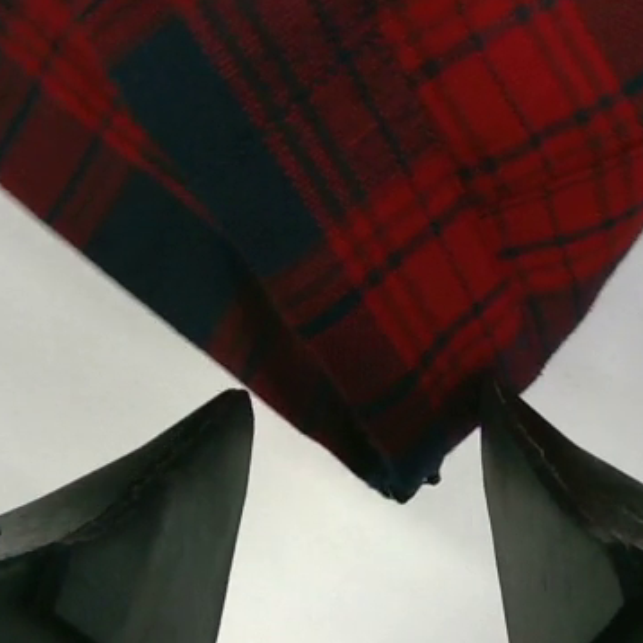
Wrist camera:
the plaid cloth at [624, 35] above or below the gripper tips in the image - Above.
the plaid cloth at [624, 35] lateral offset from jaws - Right 5.1 cm.
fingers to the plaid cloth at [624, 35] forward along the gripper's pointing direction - 4.8 cm.
